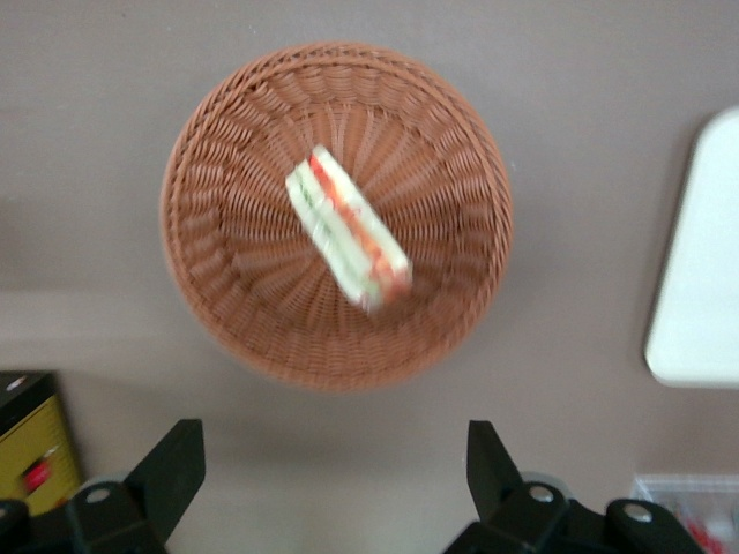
Question: Tell me how far into the scene the spot at (x=47, y=106) sits, measured from the camera. I need it in centimetres.
Answer: That's 39.1 cm.

Question: Estimate the real-world distance between the spot at (x=393, y=252) and the spot at (x=47, y=106). I need it in centimetres.
Answer: It comes to 33.7 cm.

Question: The spot at (x=393, y=252) vs the spot at (x=132, y=211), which is nearer the lens?
Answer: The nearer one is the spot at (x=393, y=252).

Question: What distance is the spot at (x=393, y=260) from the camera at? I need it in centimetres.
Answer: Close to 31.0 cm.

